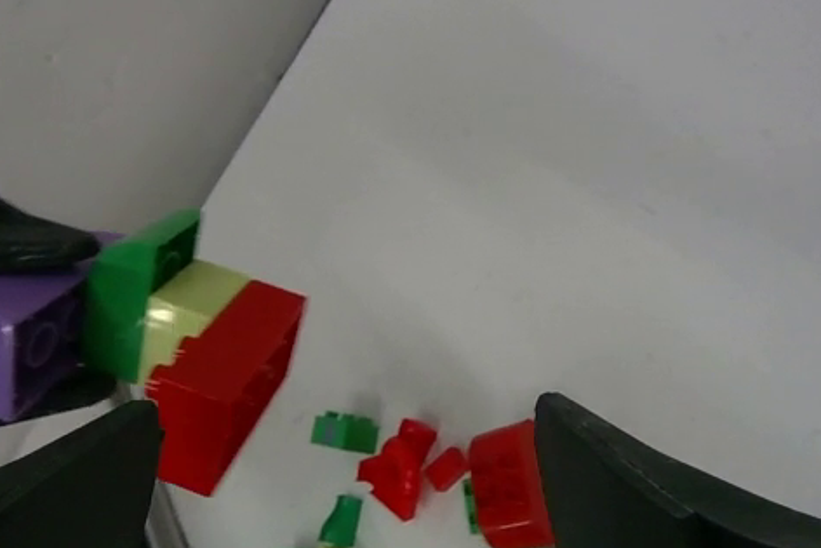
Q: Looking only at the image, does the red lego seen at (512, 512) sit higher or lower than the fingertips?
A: Lower.
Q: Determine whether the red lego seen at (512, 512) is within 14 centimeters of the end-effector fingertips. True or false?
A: False.
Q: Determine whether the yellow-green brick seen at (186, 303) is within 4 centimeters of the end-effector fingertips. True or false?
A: False.
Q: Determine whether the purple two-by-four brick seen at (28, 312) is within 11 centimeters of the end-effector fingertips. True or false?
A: True.
